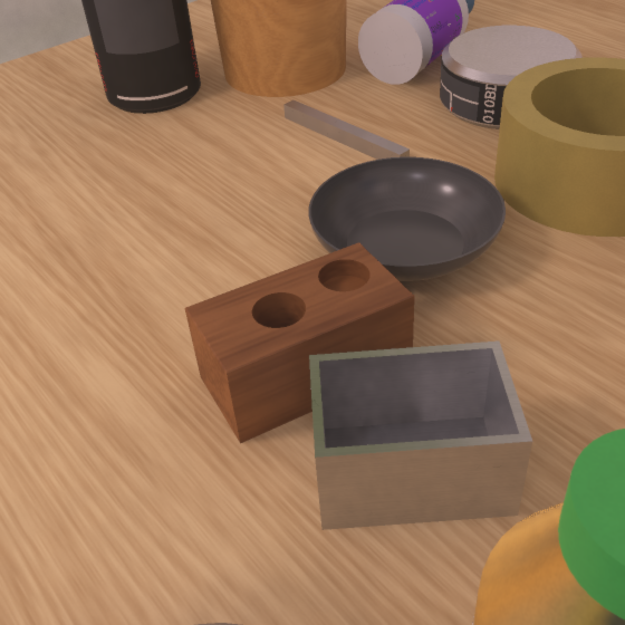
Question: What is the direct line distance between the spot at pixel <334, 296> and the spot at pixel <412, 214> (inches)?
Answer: 4.8

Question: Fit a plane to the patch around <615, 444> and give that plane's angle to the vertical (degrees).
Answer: 90

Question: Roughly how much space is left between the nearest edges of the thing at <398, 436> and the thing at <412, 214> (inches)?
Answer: 2.7

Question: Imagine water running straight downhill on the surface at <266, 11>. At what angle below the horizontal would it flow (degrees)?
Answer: 88

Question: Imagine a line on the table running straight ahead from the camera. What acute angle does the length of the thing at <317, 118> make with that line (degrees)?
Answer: 40

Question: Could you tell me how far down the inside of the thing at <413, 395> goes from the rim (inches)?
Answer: 1.4

